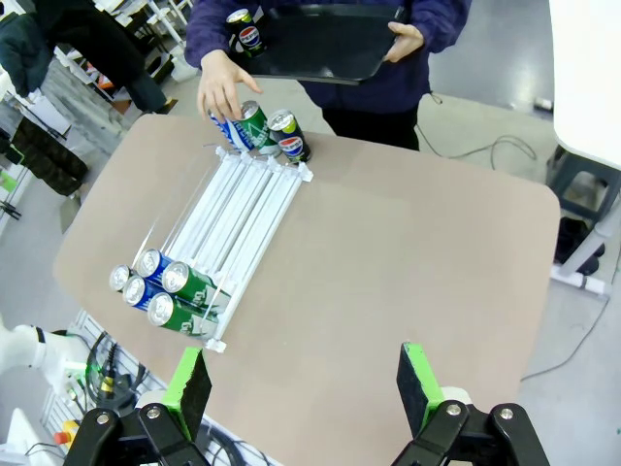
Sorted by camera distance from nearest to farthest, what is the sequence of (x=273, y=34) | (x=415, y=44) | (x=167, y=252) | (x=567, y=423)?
(x=415, y=44) → (x=273, y=34) → (x=167, y=252) → (x=567, y=423)

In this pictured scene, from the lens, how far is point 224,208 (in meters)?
0.72

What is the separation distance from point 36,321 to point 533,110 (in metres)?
3.69

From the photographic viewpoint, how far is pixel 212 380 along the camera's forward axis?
0.58 meters

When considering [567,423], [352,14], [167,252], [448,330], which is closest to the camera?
[448,330]

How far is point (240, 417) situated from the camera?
537mm

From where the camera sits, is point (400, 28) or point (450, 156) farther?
point (450, 156)

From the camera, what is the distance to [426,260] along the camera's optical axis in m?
0.55

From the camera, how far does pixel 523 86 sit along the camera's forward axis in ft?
5.33

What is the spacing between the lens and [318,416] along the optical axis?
1.642ft

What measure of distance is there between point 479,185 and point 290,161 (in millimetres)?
374

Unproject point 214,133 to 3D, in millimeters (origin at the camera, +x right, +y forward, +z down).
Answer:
(-242, 838, -270)

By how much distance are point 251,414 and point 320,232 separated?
13.23 inches

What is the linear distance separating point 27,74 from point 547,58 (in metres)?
3.15

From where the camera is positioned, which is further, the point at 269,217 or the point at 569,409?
the point at 569,409

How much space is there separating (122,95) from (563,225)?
3.42 metres

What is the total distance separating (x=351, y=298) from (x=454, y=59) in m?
1.94

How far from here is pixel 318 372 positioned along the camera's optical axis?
530 millimetres

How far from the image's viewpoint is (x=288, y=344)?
56.4 cm

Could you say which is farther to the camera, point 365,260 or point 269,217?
point 269,217

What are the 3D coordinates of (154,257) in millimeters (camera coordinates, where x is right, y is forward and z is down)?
(-259, 547, 27)

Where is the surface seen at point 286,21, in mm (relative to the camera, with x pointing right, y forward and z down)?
(-52, 648, -464)

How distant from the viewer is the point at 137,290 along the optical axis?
0.53m
